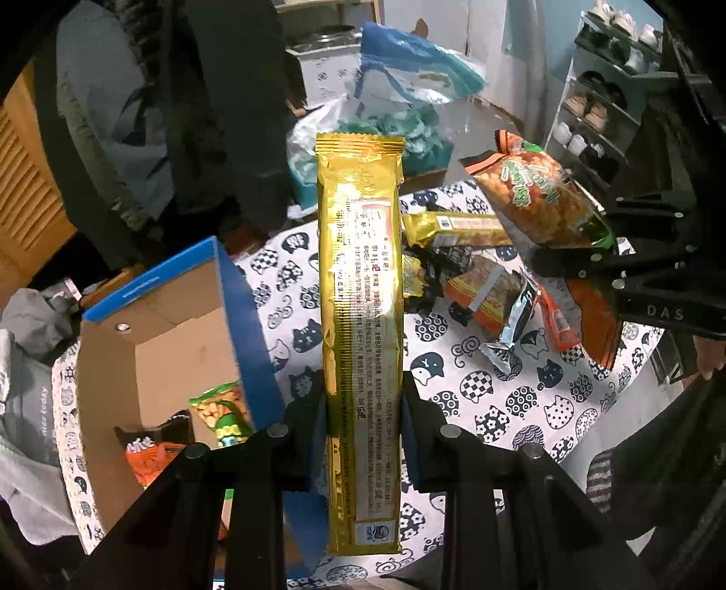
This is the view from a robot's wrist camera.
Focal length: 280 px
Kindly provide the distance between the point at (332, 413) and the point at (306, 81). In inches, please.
In the real scene, the point at (332, 413) and the point at (306, 81) are separated by 29 in, point to point.
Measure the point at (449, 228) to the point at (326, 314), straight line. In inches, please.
From the point at (449, 228) to the point at (326, 314) it is 10 in.
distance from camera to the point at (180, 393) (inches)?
Measured from the camera, the point at (180, 393) is 11 in away.
